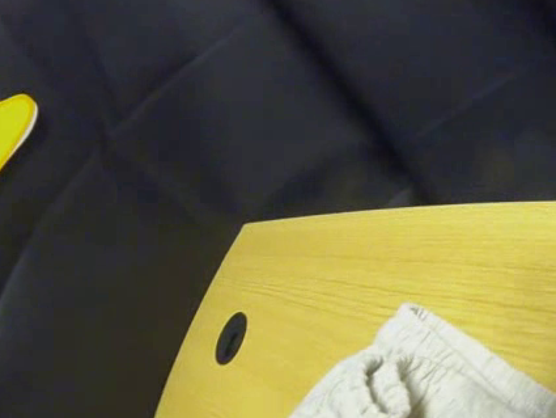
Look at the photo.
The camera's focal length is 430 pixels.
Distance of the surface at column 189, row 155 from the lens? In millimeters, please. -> Around 459 millimeters.
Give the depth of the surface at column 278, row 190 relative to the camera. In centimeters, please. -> Around 53.1 centimeters.
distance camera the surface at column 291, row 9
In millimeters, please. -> Around 468 millimeters.
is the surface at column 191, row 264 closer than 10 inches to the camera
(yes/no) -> No.
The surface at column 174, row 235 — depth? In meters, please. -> Around 0.465 meters.
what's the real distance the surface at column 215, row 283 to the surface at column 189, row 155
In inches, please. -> Around 6.4 inches.
